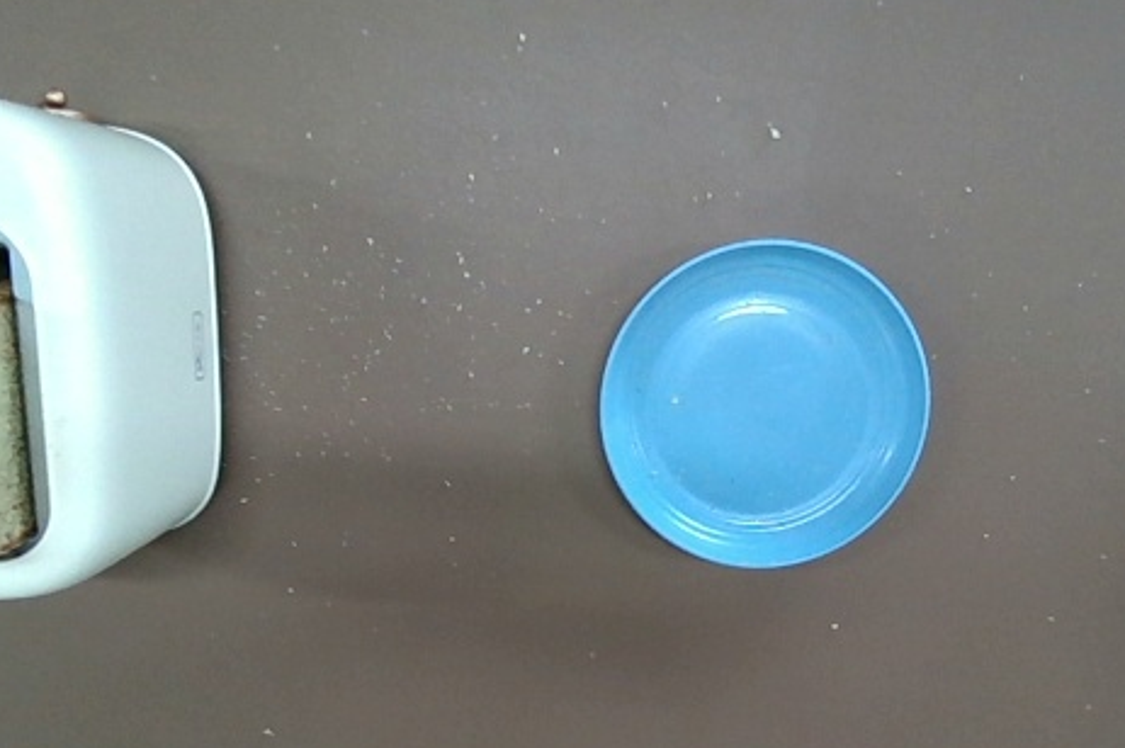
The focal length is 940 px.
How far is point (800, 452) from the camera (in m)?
0.59
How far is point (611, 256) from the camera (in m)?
0.56
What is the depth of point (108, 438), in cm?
42.5
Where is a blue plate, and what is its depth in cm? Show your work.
Position in the image: (764, 409)
Edges: (601, 404), (929, 404)
Size in pixels = 929 - 601 = 328 px
Physical size ~ 19.8 cm
Distance = focal length * physical size / size in pixels = 940 * 19.8 / 328 = 56.7 cm
